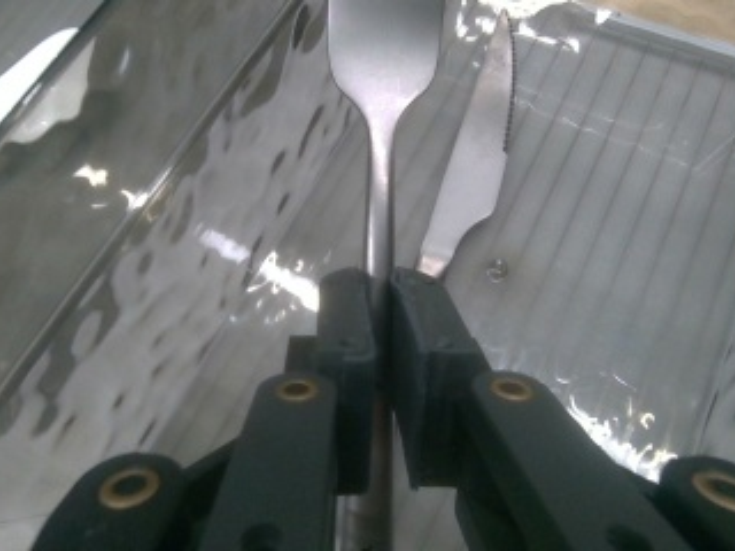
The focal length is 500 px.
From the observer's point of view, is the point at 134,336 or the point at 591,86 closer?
the point at 134,336

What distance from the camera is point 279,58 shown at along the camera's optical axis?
0.423 feet

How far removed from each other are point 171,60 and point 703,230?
19.0cm

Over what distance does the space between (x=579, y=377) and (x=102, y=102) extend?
168mm

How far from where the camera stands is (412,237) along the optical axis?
183 millimetres

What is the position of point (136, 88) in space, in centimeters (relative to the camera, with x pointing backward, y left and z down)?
(-14.6, 7.0, -5.7)

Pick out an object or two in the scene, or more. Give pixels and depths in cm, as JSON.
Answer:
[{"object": "metal utensil", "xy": [382, 70], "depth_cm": 9.2}, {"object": "serrated knife", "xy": [478, 138], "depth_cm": 19.5}]

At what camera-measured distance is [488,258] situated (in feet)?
0.589

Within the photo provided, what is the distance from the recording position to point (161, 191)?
10.8 centimetres

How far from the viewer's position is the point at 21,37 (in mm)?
220

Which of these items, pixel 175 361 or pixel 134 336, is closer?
pixel 134 336

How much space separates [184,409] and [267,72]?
10.9 centimetres

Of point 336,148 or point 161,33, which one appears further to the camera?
point 336,148

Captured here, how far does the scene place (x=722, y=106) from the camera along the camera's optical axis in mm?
200

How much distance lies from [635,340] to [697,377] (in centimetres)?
2.1

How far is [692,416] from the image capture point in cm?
16.1

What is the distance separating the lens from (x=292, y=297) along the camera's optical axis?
0.176 metres

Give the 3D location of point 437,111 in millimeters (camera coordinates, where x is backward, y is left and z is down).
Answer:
(-201, -27, -65)
